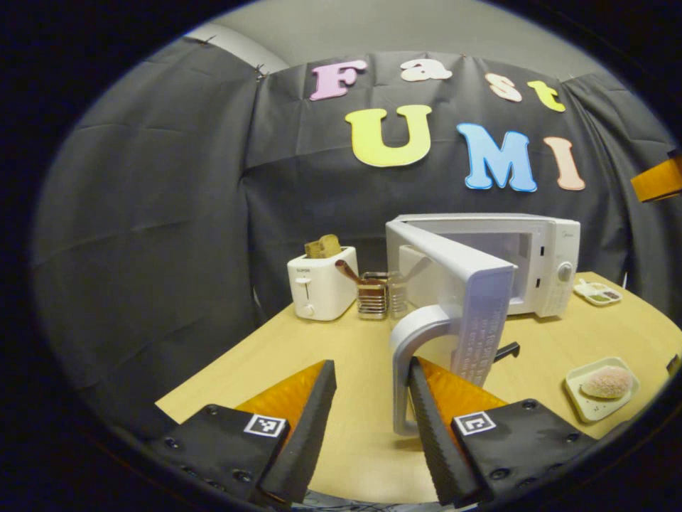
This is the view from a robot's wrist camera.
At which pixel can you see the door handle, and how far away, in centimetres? column 403, row 355, 12 centimetres
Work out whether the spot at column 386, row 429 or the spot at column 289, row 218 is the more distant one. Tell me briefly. the spot at column 289, row 218
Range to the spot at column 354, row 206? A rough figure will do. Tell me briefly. Roughly 82 centimetres from the viewpoint.
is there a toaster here Yes.
